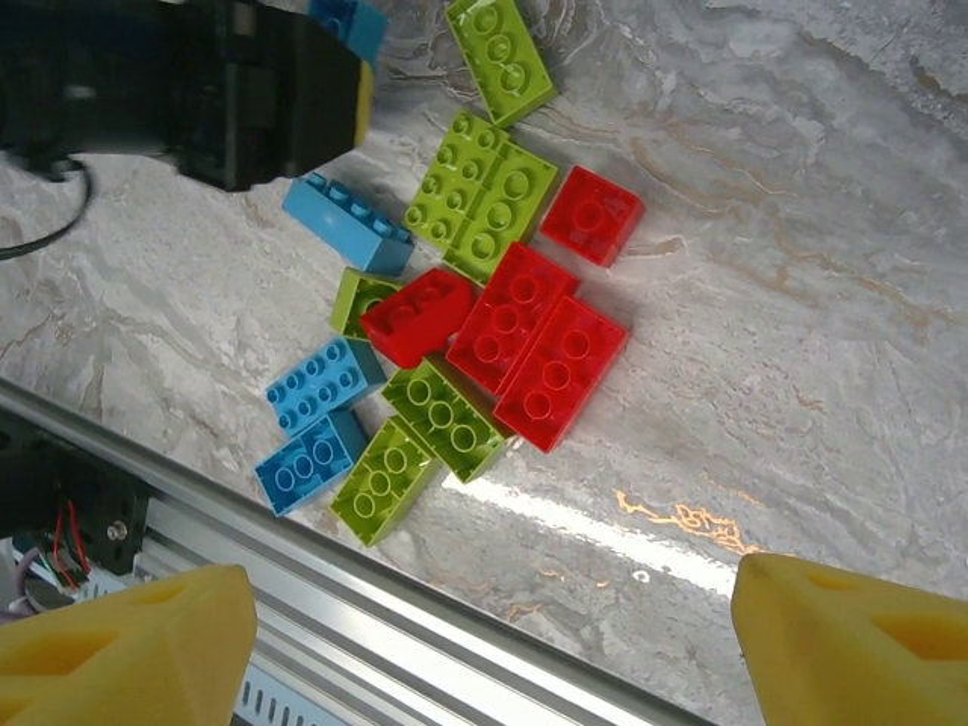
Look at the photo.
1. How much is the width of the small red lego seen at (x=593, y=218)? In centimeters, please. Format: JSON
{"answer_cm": 3.6}
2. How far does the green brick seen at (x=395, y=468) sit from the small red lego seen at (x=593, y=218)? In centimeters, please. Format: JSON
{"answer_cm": 15.4}
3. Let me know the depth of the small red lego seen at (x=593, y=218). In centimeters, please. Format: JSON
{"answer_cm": 25.2}
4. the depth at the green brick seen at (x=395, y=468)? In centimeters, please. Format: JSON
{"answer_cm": 29.9}
